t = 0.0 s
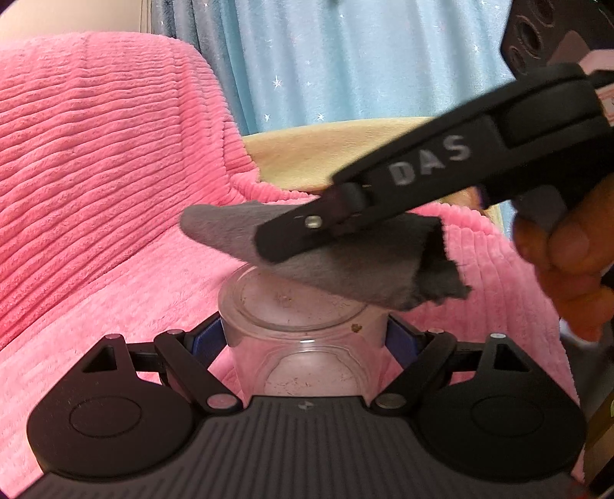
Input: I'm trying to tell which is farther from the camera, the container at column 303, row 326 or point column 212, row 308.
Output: Point column 212, row 308 lies farther out.
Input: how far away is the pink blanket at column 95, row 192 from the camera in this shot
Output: It's roughly 285 mm from the lens.
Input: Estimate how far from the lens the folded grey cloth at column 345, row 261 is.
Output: Around 105 mm.
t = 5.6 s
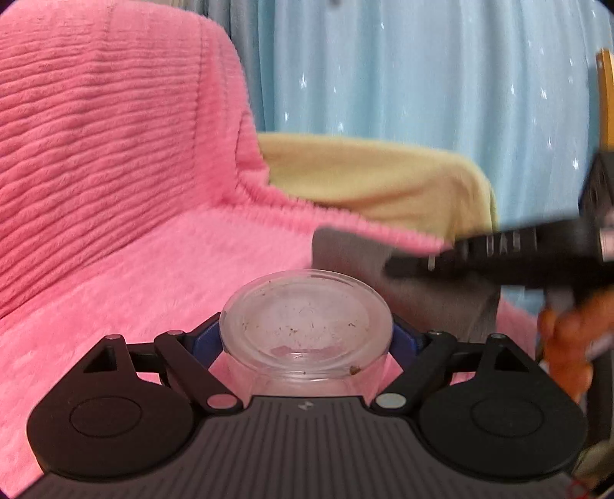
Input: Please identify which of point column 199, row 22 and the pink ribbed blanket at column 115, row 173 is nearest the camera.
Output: The pink ribbed blanket at column 115, row 173 is closer to the camera.
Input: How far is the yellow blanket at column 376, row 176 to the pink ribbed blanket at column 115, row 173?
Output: Estimated: 392 mm.
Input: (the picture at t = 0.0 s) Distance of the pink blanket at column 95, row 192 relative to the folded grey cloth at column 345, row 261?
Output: About 347 mm.
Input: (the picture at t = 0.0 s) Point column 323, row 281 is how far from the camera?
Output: 109 mm.
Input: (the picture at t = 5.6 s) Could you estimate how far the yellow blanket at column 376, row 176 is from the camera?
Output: About 449 mm.
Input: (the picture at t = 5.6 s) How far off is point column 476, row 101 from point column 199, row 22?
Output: About 547 mm apart.
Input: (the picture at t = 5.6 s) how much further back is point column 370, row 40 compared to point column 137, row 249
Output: Close to 113 mm.
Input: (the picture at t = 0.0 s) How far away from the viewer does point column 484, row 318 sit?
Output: About 178 mm from the camera.
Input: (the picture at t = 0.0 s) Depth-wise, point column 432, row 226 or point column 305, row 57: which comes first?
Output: point column 432, row 226
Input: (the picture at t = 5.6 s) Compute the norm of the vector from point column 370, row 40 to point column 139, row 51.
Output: Looks like 433 mm.
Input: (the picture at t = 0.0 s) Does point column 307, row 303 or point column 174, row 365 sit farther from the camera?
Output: Point column 307, row 303 lies farther out.
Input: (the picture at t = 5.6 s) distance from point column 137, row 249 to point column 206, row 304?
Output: Estimated: 160 mm.
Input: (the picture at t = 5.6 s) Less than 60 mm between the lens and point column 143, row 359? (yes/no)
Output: no
